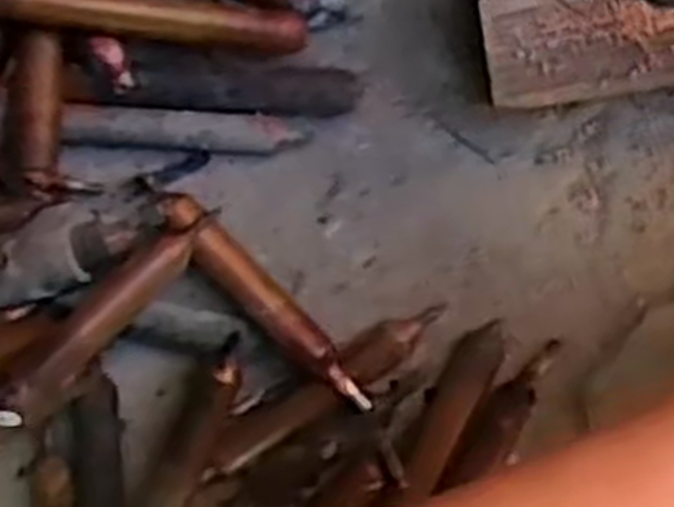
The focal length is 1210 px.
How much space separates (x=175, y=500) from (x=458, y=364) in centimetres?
13.2

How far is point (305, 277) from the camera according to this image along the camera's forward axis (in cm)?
53.0

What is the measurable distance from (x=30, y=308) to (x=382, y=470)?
0.537 feet

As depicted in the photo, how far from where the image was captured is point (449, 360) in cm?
52.0

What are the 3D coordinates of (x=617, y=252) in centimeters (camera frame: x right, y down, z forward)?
(11.9, 0.0, 50.9)

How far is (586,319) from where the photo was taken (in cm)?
50.9

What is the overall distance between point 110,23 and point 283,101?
0.248 feet

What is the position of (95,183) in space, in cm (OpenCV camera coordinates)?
(-10.2, -3.0, 51.9)

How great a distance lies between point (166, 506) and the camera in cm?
51.7

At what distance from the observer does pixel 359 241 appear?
521mm

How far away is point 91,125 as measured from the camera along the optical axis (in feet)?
1.664

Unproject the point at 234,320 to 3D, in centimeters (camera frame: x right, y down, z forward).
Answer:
(-4.3, 2.8, 50.9)

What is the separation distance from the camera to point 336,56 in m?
0.515

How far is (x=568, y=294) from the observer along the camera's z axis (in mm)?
510

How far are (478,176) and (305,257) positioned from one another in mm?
83

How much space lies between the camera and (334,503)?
511 millimetres

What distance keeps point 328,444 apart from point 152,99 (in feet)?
0.527
